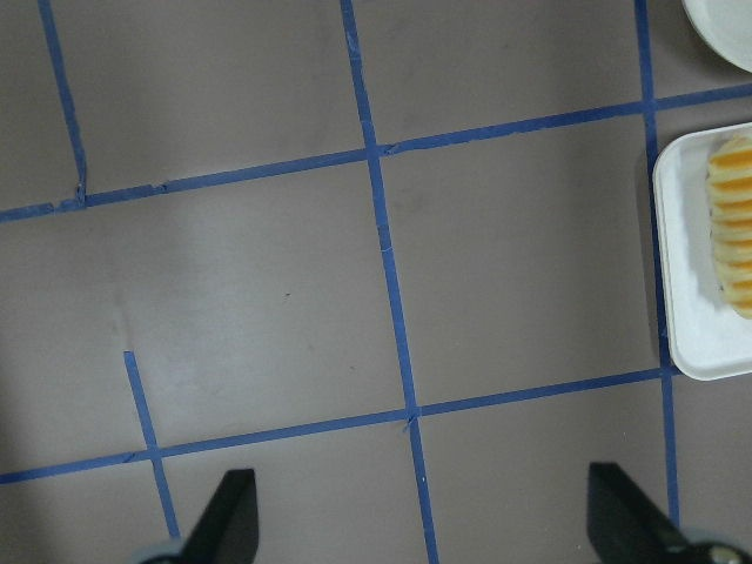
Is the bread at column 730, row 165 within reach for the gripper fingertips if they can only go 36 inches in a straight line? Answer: Yes
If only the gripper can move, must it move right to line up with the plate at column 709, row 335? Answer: Yes
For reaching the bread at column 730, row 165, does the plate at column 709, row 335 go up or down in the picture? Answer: Up
